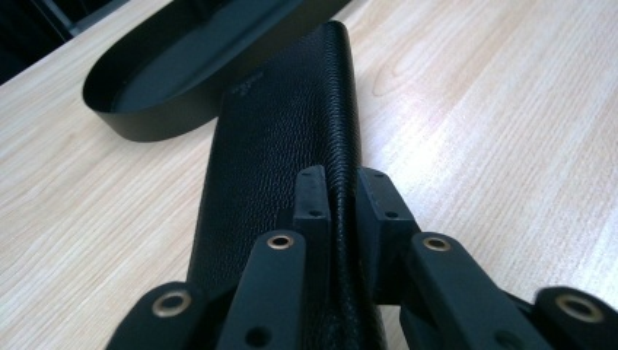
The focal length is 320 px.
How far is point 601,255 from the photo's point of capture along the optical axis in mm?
118

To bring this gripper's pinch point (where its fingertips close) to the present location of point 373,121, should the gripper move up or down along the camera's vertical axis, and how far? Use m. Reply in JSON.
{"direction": "up", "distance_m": 0.040}

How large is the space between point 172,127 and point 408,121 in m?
0.164

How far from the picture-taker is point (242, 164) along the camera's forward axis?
172 mm

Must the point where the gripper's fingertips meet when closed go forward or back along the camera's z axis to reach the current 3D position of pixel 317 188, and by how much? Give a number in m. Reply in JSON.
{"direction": "back", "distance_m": 0.022}

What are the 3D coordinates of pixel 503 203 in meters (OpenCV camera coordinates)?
(0.087, 0.013, 0.140)

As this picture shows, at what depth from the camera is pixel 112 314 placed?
163 millimetres

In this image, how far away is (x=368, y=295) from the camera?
0.084m

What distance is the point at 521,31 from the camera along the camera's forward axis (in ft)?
0.653

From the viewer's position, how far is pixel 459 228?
140mm

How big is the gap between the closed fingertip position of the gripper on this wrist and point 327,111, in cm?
5.8

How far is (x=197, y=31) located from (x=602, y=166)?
1.145 ft

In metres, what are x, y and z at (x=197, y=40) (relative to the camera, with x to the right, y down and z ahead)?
(-0.115, -0.139, 0.323)

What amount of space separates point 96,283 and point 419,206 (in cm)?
18.1

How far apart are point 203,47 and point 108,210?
0.182 m

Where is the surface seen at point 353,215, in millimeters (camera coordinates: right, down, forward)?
(14, 13, 102)

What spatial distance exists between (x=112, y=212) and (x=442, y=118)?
0.215m

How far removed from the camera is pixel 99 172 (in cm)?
23.8

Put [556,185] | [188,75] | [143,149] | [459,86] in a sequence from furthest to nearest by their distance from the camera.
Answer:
[188,75], [143,149], [459,86], [556,185]

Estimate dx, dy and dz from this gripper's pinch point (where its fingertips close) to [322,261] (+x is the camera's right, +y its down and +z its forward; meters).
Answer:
(-0.006, 0.014, -0.034)

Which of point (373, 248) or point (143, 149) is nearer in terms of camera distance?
point (373, 248)

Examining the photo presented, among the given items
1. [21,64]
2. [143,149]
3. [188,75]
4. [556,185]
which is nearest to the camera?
[556,185]

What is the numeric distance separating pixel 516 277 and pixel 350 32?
20.7cm

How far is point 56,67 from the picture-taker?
1.277 feet

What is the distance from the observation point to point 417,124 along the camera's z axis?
18.0cm

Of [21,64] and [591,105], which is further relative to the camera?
[21,64]

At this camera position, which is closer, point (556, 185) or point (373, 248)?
point (373, 248)
